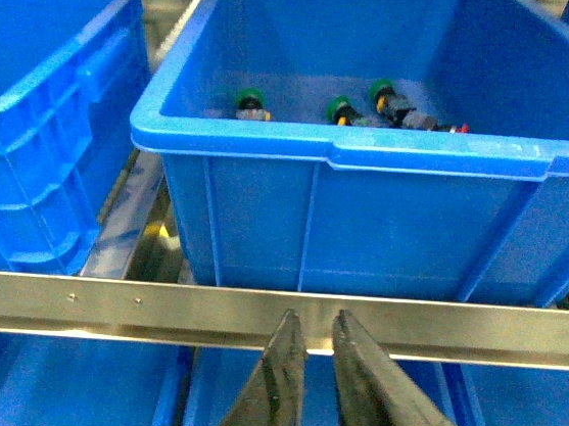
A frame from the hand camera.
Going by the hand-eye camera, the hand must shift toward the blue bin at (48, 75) up.
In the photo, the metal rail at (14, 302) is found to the left of the gripper.
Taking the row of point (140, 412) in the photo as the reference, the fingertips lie above it.
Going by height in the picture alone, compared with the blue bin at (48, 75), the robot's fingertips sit lower.
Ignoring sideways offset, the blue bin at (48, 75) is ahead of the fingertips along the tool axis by 22.6 cm.
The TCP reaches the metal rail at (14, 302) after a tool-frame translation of 21.0 cm left, 13.6 cm down and 16.7 cm forward.
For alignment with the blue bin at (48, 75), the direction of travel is left.
